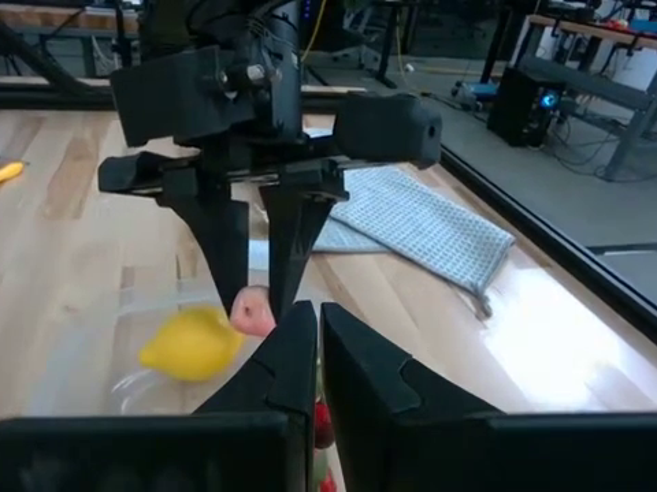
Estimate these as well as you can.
Question: Depth ordering question: the surface at (182, 198) in front of the surface at (611, 70) relative to the camera?
Answer: Yes

Question: Tell me the distance from the viewpoint to the surface at (505, 126). Answer in a sentence.
Answer: The depth of the surface at (505, 126) is 3.658 m.

Question: Depth reading at the surface at (278, 77)? Answer in a sentence.
Answer: The z-distance from the camera to the surface at (278, 77) is 0.207 m.

Question: I want to know how far the surface at (315, 299) is from the camera. Answer in a sentence.
Answer: The camera's distance to the surface at (315, 299) comes out to 0.358 m.

Question: I want to know how far the surface at (627, 104) is from the camera. Answer in a sentence.
Answer: As far as I can tell, the surface at (627, 104) is 3.221 m from the camera.

